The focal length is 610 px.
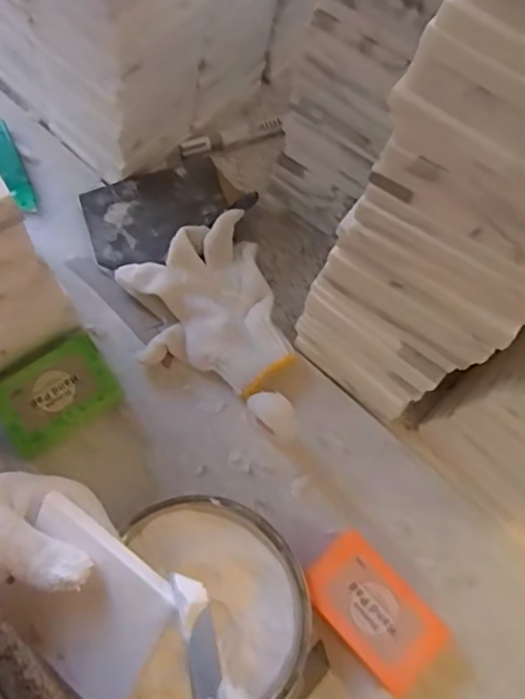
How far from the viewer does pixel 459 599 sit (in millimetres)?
497

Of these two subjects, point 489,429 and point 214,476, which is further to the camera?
point 214,476

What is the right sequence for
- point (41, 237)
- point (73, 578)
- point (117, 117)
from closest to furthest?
point (73, 578)
point (117, 117)
point (41, 237)

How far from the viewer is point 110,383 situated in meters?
0.485

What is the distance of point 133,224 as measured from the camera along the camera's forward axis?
0.557 metres

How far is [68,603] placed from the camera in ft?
1.186

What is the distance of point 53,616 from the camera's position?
36.9 cm

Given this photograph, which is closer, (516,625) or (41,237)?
(516,625)

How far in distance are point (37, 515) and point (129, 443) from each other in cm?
13.7

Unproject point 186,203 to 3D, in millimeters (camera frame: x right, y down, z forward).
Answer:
(-76, -145, 579)

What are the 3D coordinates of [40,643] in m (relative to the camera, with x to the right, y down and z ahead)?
(-0.141, 0.182, 0.381)

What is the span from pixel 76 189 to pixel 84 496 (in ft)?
1.047

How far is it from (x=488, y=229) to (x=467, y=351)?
0.098 metres

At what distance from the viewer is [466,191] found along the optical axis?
25.2 centimetres

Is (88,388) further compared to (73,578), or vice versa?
(88,388)

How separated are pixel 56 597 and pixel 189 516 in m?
0.113

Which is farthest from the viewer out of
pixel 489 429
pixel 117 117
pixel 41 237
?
pixel 41 237

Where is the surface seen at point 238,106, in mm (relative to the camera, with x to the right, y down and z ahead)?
(-28, -263, 634)

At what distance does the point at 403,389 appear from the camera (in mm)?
452

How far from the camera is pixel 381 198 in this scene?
28.3 centimetres

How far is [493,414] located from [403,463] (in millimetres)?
132

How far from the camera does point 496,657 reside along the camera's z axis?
19.12 inches

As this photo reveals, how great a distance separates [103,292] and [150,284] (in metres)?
0.060
